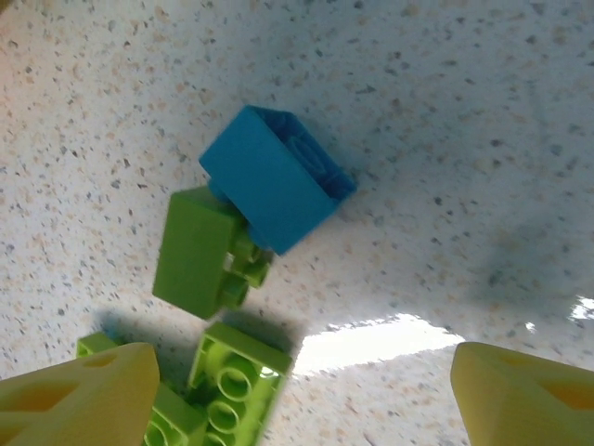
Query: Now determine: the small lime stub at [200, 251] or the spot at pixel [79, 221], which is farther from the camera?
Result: the spot at pixel [79, 221]
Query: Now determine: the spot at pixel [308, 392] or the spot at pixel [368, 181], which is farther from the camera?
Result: the spot at pixel [308, 392]
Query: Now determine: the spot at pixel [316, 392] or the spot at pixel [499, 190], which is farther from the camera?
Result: the spot at pixel [316, 392]
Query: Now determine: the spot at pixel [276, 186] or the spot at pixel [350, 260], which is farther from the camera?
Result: the spot at pixel [350, 260]
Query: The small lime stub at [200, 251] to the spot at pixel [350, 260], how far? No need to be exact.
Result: 2 inches
